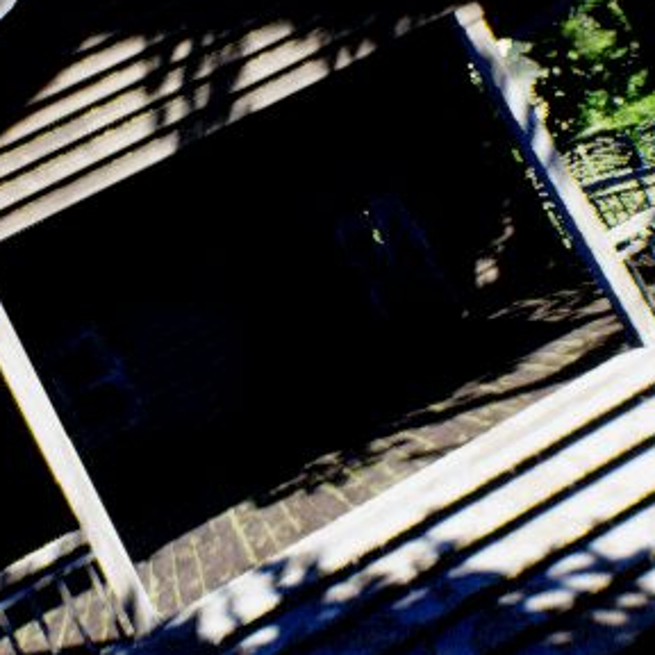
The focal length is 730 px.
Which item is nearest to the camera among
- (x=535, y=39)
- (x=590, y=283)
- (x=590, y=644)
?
(x=590, y=644)

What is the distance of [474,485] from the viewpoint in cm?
637

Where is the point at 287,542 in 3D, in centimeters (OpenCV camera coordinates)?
(-43, 186, 686)

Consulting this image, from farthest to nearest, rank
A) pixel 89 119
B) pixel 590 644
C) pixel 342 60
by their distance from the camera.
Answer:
pixel 342 60, pixel 89 119, pixel 590 644

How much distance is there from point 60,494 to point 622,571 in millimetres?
7724

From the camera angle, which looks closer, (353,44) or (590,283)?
(353,44)

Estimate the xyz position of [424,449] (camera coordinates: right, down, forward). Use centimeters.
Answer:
(83, 110, 749)

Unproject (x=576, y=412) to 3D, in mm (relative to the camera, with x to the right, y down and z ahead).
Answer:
(1969, 638, 6725)

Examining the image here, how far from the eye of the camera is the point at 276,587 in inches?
242

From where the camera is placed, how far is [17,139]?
5.68 m

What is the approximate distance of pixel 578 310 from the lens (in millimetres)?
9476

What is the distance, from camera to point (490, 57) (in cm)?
674

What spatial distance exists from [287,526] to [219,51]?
444cm

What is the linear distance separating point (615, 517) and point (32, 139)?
5.91 metres

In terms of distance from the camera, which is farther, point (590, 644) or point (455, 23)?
point (455, 23)

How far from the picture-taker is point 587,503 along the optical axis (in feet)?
20.3

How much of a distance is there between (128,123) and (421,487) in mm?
3934

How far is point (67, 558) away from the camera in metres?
9.67

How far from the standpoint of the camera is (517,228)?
12.3 m

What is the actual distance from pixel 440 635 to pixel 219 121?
430 centimetres

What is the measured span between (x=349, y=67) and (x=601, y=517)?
4.08 metres

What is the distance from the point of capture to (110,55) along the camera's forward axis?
586cm

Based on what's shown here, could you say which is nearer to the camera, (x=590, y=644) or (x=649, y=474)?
(x=590, y=644)
